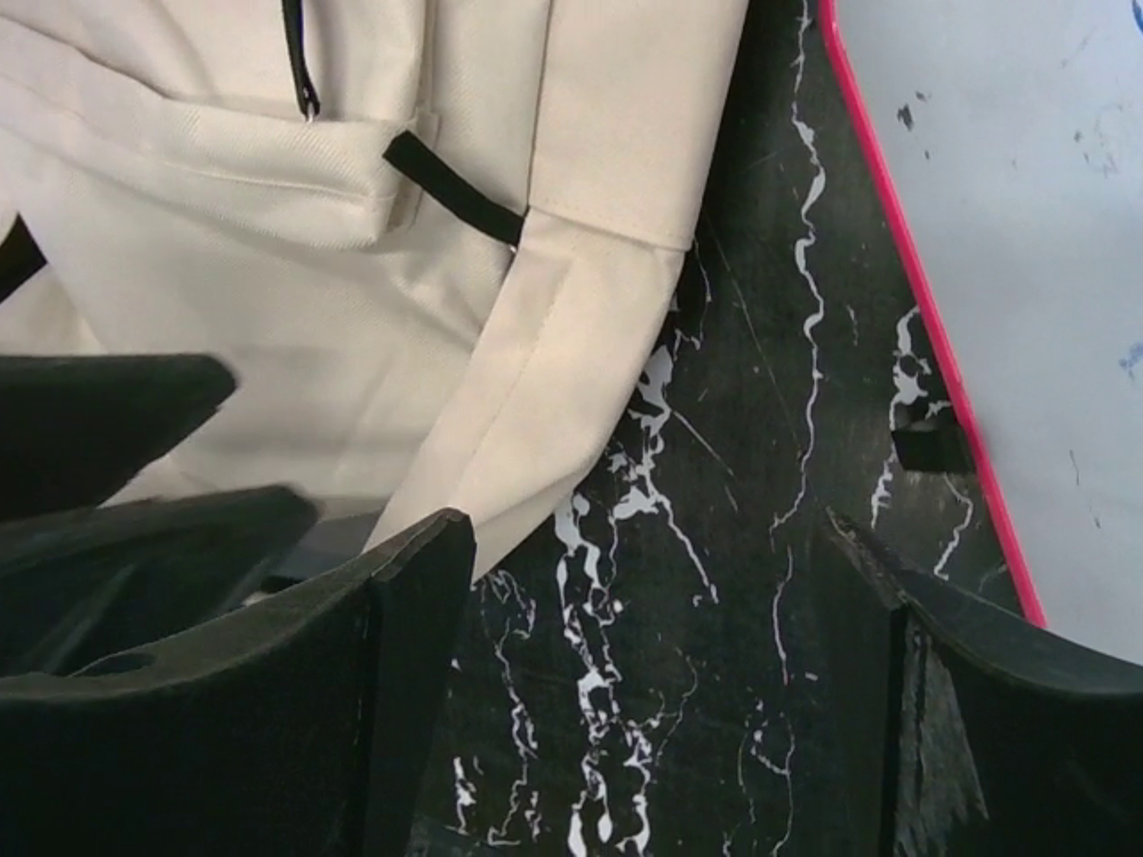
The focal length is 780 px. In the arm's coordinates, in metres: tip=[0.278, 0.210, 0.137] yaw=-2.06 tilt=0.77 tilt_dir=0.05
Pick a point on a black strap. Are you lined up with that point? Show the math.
Black strap: at (420, 165)
Spot straight below the gripper: (812, 413)
Error right in the picture ≈ -0.085 m
Error up in the picture ≈ 0.075 m
Picture right, in the arm's axes = (cos(yaw), sin(yaw)) = (cos(-2.06), sin(-2.06)) = (-0.470, -0.883)
Picture up, in the arm's axes = (-sin(yaw), cos(yaw)) = (0.883, -0.470)
Move = error right × picture right + error up × picture up = -0.085 × (-0.470, -0.883) + 0.075 × (0.883, -0.470) = (0.106, 0.040) m
Goal = tip + move = (0.278, 0.210) + (0.106, 0.040) = (0.384, 0.250) m
Distance to move = √(0.106² + 0.040²) = 0.113 m
Lined up (within 0.02 m)? 0.113 ≥ 0.02, so no
